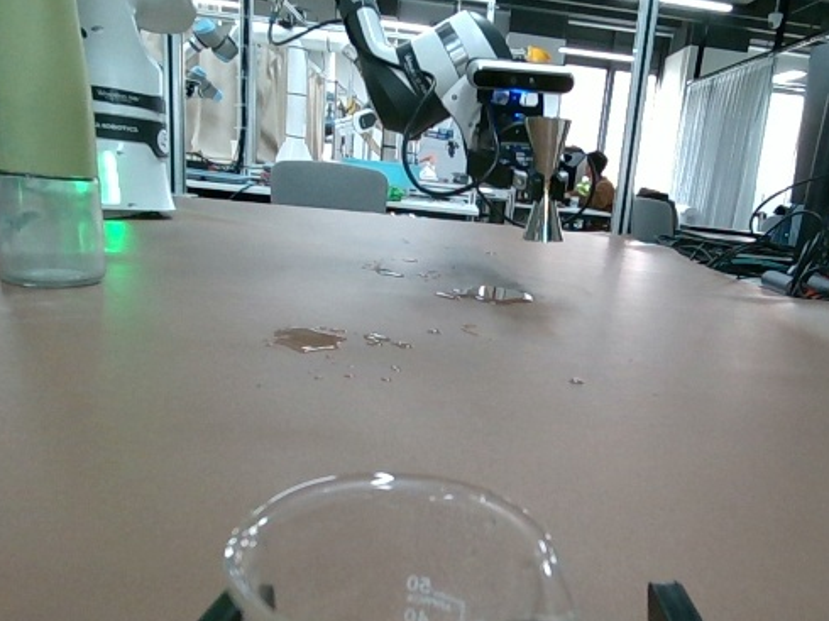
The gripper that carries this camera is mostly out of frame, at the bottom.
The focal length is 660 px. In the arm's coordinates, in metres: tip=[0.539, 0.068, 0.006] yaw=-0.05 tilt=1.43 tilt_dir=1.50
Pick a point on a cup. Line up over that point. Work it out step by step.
Cup: pixel (398, 596)
Spot straight below the gripper: (455, 610)
Offset right in the image ≈ -0.014 m
Offset up in the image ≈ 0.000 m
Image right, in the arm's axes = (cos(yaw), sin(yaw)) = (cos(-0.05), sin(-0.05)) = (0.999, -0.050)
Image up, in the arm's axes = (-sin(yaw), cos(yaw)) = (0.050, 0.999)
Move = offset right × image right + offset up × image up = -0.014 × (0.999, -0.050) + 0.000 × (0.050, 0.999) = (-0.014, 0.001) m
New position = tip + move = (0.539, 0.068) + (-0.014, 0.001) = (0.525, 0.069) m
Distance to move = √((-0.014)² + 0.001²) = 0.014 m
Lined up before the move (within 0.02 m)? 0.014 < 0.02, so yes
